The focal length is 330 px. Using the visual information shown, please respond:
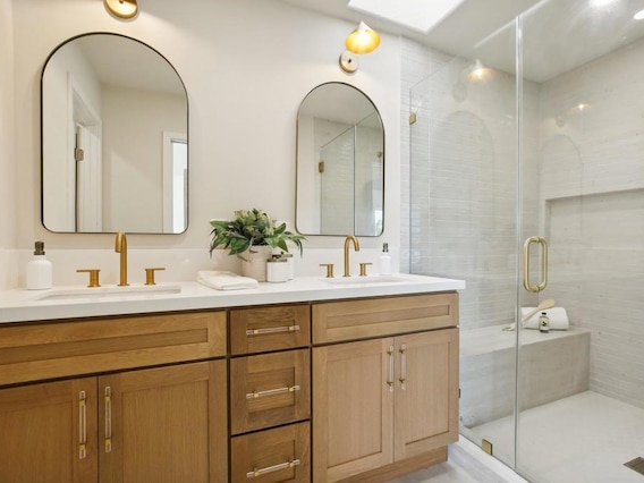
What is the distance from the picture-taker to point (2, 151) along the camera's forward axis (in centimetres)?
136

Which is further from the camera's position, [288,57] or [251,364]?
[288,57]

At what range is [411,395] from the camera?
1504 mm

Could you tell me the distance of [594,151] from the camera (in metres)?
1.79

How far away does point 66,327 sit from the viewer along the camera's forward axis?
1.04 metres

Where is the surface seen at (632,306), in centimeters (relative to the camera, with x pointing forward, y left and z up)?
(172, -169, -35)

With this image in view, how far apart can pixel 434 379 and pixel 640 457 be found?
101cm

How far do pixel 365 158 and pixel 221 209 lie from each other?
94 centimetres

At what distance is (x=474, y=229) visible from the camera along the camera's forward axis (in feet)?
6.71

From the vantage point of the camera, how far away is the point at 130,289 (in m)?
1.45

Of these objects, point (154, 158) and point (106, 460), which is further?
point (154, 158)

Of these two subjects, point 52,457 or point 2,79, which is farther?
point 2,79

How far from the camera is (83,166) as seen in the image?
154cm

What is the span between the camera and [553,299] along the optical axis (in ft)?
6.06

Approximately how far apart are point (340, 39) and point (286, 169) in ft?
2.96

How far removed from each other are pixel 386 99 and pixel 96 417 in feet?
7.08

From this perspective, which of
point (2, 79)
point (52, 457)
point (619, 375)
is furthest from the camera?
point (619, 375)

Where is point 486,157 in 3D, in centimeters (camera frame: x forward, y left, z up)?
(201, -103, 53)

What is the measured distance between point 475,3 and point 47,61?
2.16 metres

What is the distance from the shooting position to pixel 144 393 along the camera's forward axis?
112 cm

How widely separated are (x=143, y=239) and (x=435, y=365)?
5.00ft

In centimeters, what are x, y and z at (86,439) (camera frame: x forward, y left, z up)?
(105, 72, -61)

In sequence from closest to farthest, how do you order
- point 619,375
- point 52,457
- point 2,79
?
point 52,457, point 2,79, point 619,375
